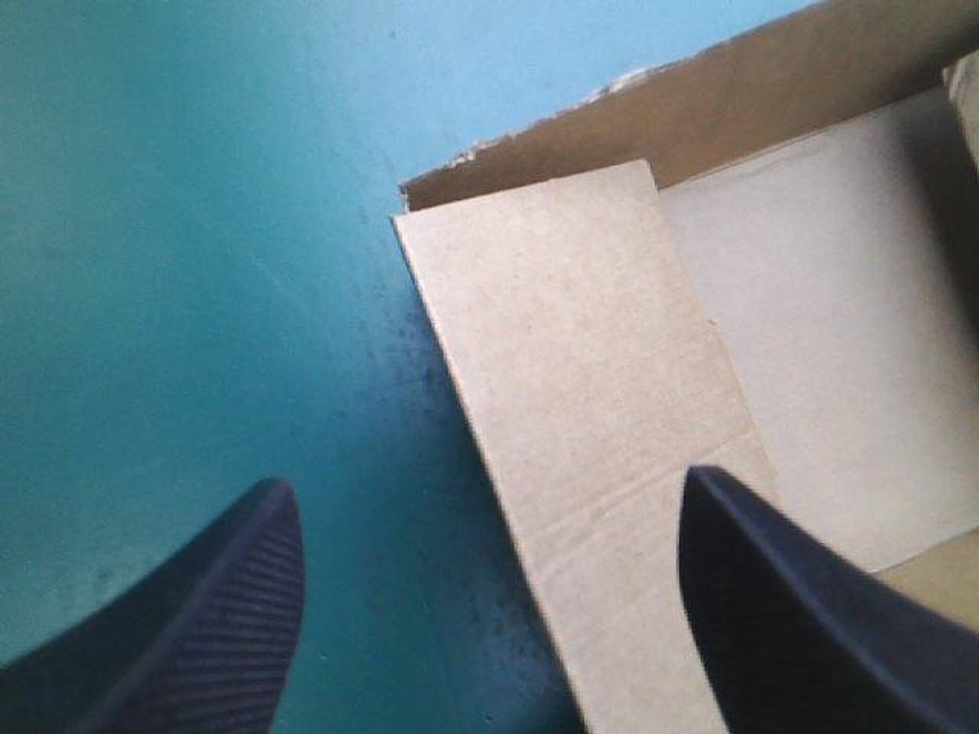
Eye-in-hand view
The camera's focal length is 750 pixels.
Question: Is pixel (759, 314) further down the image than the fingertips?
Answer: No.

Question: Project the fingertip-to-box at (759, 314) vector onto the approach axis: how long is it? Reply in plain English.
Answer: Still 7.8 inches.

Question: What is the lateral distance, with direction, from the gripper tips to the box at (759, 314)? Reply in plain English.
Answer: Probably 4.6 inches right.

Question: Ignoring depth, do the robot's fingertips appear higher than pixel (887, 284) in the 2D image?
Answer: No.

